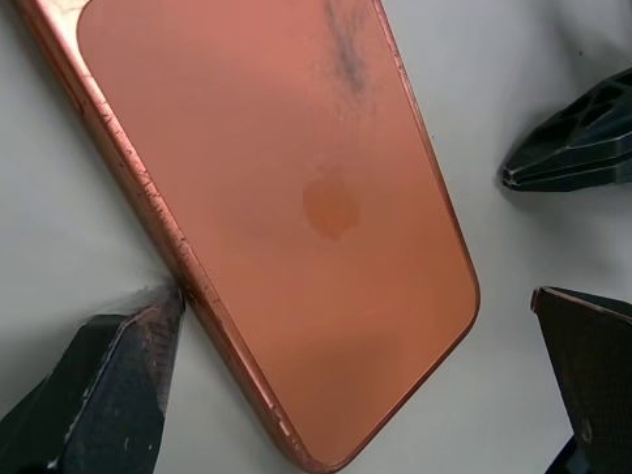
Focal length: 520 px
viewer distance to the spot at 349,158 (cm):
11.4
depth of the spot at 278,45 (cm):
10.3
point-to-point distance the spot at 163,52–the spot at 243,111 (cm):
1.7
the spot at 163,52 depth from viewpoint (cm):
8.7
